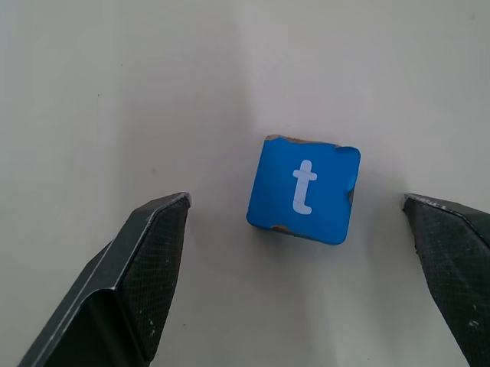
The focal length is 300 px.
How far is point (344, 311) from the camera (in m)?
0.093
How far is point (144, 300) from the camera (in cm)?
6.5
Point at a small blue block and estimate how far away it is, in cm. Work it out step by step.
Location: (305, 179)
Endpoints: (255, 178), (351, 197)
Size in pixels = √((351 - 255)² + (197 - 178)²) = 98 px
Actual size ≈ 2.9 cm
Distance from the camera = focal length · actual size / size in pixels = 300 · 2.9 / 98 = 8.9 cm
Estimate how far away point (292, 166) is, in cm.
9.2
